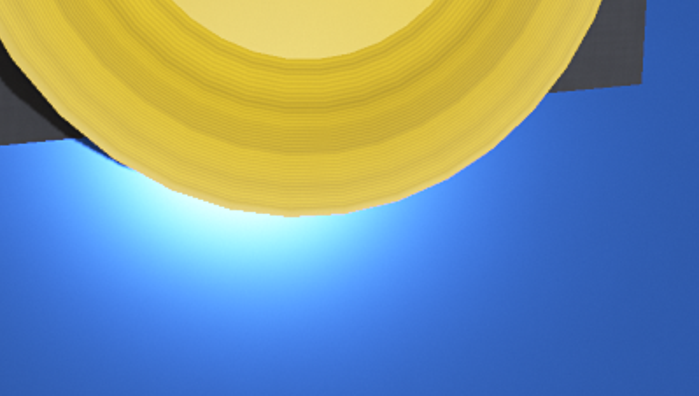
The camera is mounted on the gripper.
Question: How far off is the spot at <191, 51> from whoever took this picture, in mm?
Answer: 379mm

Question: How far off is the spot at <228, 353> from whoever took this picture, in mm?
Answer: 422mm

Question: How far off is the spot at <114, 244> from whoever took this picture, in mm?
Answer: 391mm

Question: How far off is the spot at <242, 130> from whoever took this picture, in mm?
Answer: 388mm

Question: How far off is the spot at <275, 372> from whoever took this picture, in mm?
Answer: 433mm

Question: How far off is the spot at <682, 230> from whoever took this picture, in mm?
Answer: 520mm

